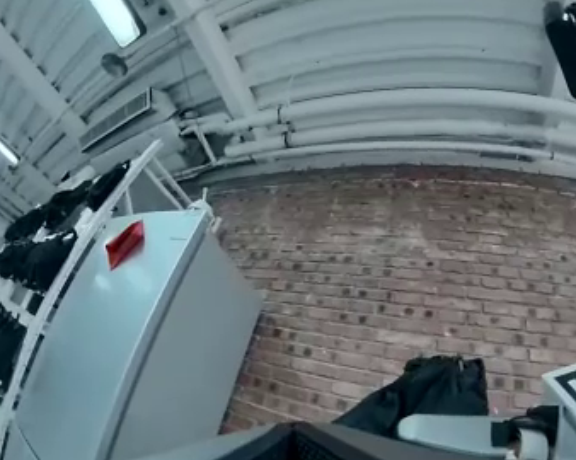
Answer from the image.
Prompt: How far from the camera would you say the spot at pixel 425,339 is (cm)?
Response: Approx. 84.8 cm

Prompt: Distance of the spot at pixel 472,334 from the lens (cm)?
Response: Approx. 79.6 cm

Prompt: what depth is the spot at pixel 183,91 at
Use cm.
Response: Approx. 200.9 cm

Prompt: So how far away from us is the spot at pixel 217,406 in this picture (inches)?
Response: Approx. 30.7 in

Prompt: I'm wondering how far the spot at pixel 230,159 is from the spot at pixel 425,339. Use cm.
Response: Approx. 167.0 cm

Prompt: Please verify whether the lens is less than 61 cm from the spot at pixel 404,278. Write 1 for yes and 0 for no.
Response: 0

